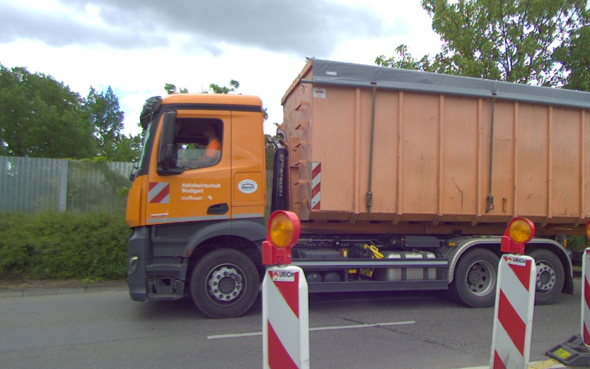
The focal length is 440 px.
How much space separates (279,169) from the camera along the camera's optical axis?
6682 mm

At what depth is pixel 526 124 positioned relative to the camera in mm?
7685

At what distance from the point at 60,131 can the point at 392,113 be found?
2589cm

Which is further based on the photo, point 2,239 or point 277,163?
point 2,239

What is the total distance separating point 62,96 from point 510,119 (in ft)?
104

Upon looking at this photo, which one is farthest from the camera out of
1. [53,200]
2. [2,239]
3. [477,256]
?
[53,200]

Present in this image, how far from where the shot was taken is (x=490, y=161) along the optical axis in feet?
24.5

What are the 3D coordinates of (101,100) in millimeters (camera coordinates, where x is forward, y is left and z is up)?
(35751, 15010, 6225)

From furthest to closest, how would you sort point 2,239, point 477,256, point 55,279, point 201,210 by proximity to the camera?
point 2,239
point 55,279
point 477,256
point 201,210

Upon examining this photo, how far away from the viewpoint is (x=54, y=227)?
30.7ft

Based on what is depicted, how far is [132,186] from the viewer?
11.0m

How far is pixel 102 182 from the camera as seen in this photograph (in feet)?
35.8

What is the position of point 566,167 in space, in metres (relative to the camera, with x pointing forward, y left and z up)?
(7.85, -5.05, 0.31)

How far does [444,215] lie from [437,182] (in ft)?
2.26

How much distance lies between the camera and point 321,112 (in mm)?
7621

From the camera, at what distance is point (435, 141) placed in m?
7.26

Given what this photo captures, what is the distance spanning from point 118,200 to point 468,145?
8.08 meters

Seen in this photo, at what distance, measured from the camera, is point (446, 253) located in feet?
23.4

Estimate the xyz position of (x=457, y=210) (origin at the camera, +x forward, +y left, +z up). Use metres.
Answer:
(7.24, -2.75, -0.41)

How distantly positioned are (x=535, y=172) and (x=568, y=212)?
103 centimetres

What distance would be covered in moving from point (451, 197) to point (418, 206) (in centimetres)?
66

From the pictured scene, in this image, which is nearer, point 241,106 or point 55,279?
point 241,106
